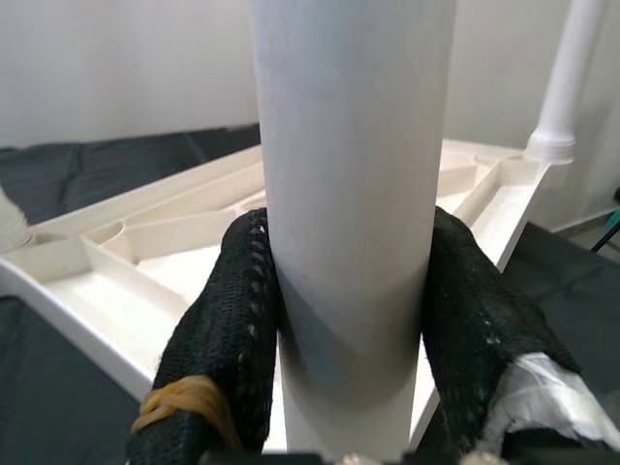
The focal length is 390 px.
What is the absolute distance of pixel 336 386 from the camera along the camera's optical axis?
0.08m

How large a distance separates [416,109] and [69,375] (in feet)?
0.84

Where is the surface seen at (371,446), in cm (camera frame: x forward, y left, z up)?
(8.9, -1.4, -5.0)

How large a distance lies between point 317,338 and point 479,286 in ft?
0.10

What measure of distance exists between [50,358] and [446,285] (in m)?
0.26

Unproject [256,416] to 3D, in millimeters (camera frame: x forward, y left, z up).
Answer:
(60, 8, -29)

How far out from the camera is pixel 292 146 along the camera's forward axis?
0.06 meters

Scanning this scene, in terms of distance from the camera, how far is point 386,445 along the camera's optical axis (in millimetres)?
91

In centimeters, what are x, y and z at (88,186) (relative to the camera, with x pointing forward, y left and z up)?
(51.5, 29.1, 5.5)

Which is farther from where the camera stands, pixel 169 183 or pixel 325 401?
pixel 169 183

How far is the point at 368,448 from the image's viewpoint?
0.09 m

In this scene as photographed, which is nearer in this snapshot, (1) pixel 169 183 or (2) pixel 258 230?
(2) pixel 258 230

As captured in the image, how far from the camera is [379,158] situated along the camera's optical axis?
0.06 meters

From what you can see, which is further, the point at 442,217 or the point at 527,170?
the point at 527,170

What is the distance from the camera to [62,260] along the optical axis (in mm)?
299

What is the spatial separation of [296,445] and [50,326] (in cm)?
24.0

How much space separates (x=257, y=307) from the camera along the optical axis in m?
0.06

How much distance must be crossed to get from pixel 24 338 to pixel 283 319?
255 millimetres

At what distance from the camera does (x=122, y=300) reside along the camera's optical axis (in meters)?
0.28

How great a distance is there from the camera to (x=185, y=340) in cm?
6.0
